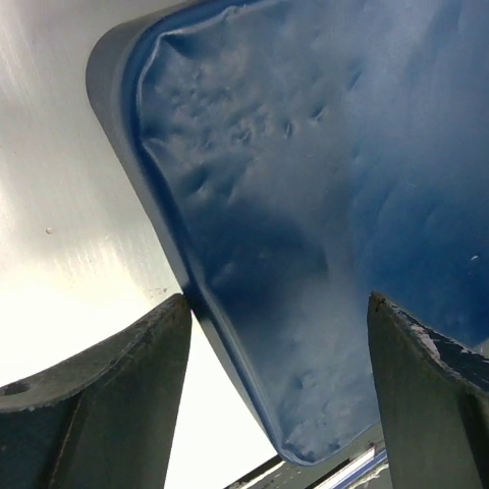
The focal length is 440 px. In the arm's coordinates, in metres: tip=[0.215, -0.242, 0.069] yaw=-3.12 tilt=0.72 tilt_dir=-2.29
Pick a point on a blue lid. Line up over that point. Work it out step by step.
Blue lid: at (344, 132)
Spot straight below the gripper: (278, 300)
Error right in the picture ≈ 0.018 m
Error up in the picture ≈ 0.056 m
Picture right, in the arm's axes = (cos(yaw), sin(yaw)) = (cos(-3.12), sin(-3.12)) = (-1.000, -0.022)
Picture up, in the arm's axes = (-sin(yaw), cos(yaw)) = (0.022, -1.000)
Move = error right × picture right + error up × picture up = 0.018 × (-1.000, -0.022) + 0.056 × (0.022, -1.000) = (-0.017, -0.056) m
Target = tip + move = (0.215, -0.242) + (-0.017, -0.056) = (0.198, -0.298) m
Distance to move = √((-0.017)² + (-0.056)²) = 0.059 m
Lined up before the move (within 0.02 m)? 0.059 ≥ 0.02, so no
